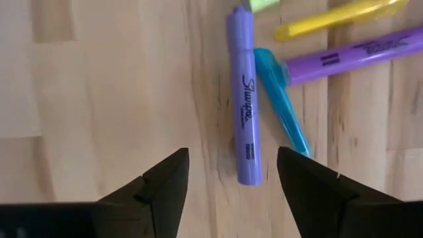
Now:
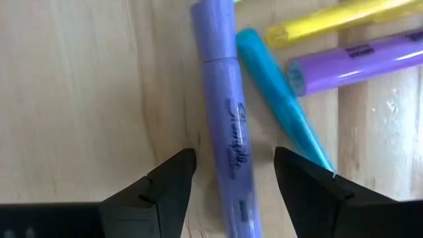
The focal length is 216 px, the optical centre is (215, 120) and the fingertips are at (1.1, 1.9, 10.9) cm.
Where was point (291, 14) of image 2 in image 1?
[293, 18]
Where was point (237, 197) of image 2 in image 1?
[245, 141]
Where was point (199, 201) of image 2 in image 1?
[226, 147]
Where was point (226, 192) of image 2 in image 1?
[238, 137]
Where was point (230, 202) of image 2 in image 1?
[240, 145]
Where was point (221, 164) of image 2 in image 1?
[236, 118]
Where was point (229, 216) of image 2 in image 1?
[240, 155]
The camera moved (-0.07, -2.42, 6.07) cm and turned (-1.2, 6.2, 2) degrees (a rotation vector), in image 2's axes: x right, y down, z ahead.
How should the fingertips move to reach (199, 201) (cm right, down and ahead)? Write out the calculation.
Same point in image 1: (226, 147)
Lens distortion: small
With the camera's turn undone = (226, 147) rotated by (1.2, -6.2, -2) degrees = (203, 142)
Disparity in y = 142 - 201 = -59 px
Pixels from centre = 142 - 120 = 22 px
Depth = (focal length × move down - pixels from centre × move ahead) / disparity = (216 × (-2.42) - 22 × 6.07) / (-59) = (-522.72 - 133.54) / (-59) = -656.26 / (-59) = 11.1 cm
Right of the camera = (x - centre x) × depth / focal length = (199 - 215) × 11.1 / 216 = -0.8 cm
Down from the camera = (y - centre y) × depth / focal length = (201 - 120) × 11.1 / 216 = 4.2 cm
From the fingertips = (right, down, depth) - fingertips = (-0.8, 4.2, 11.1) - (1.1, 1.9, 10.9) = (-1.9, 2.3, 0.2) cm
Between the fingers? no
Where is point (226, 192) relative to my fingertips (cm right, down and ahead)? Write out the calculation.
Same point in image 1: (238, 137)
Lens distortion: small
With the camera's turn undone = (238, 137) rotated by (1.2, -6.2, -2) degrees = (215, 132)
Disparity in y = 132 - 192 = -60 px
Pixels from centre = 132 - 120 = 12 px
Depth = (focal length × move down - pixels from centre × move ahead) / disparity = (216 × (-2.42) - 12 × 6.07) / (-60) = (-522.72 - 72.84) / (-60) = -595.56 / (-60) = 9.9 cm
Right of the camera = (x - centre x) × depth / focal length = (226 - 215) × 9.9 / 216 = 0.5 cm
Down from the camera = (y - centre y) × depth / focal length = (192 - 120) × 9.9 / 216 = 3.3 cm
From the fingertips = (right, down, depth) - fingertips = (0.5, 3.3, 9.9) - (1.1, 1.9, 10.9) = (-0.6, 1.4, -1.0) cm
Between the fingers? maybe
